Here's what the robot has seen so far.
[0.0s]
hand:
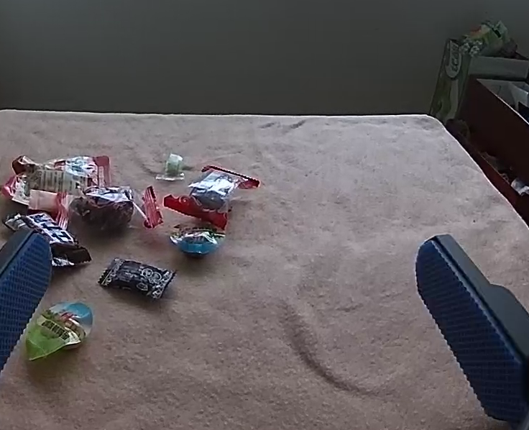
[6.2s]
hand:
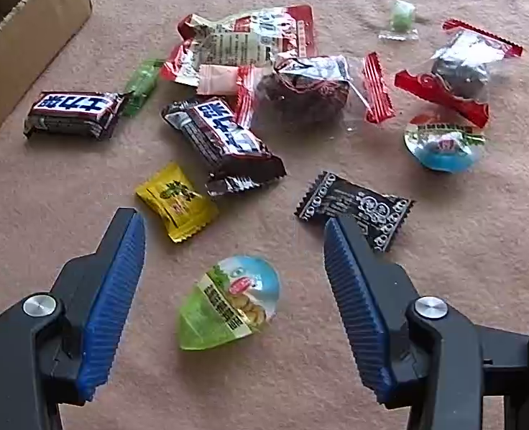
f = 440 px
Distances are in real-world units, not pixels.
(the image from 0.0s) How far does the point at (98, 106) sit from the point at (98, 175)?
approximately 62.3 cm

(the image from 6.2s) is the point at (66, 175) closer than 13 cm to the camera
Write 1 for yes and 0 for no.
0

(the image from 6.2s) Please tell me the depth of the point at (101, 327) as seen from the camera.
approximately 8.1 cm

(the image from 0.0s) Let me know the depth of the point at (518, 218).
approximately 39.3 cm

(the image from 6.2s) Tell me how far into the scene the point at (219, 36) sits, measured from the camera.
approximately 27.8 cm

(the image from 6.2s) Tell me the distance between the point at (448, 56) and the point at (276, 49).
approximately 11.7 cm

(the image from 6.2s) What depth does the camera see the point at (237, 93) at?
approximately 25.3 cm

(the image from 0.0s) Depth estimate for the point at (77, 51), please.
approximately 85.6 cm

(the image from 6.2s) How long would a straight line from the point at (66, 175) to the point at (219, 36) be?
approximately 13.7 cm

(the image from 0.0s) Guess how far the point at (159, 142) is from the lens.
approximately 46.6 cm

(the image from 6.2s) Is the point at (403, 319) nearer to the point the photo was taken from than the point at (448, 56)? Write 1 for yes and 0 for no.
1

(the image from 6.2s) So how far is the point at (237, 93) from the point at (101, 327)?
approximately 19.7 cm

